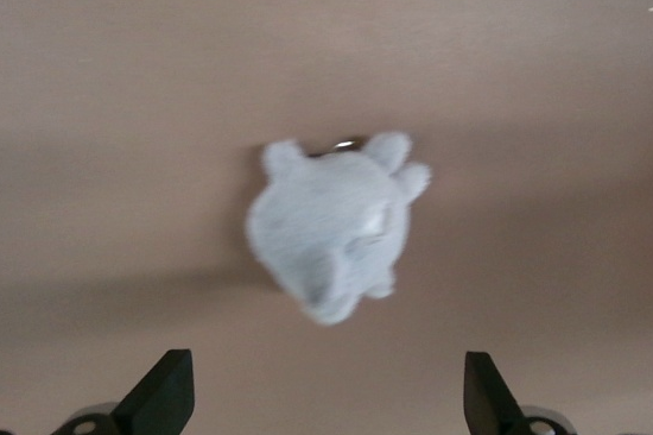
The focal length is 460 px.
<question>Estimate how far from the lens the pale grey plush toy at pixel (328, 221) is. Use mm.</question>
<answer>235</answer>
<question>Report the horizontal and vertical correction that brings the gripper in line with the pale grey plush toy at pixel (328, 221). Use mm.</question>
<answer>left 5 / up 47</answer>
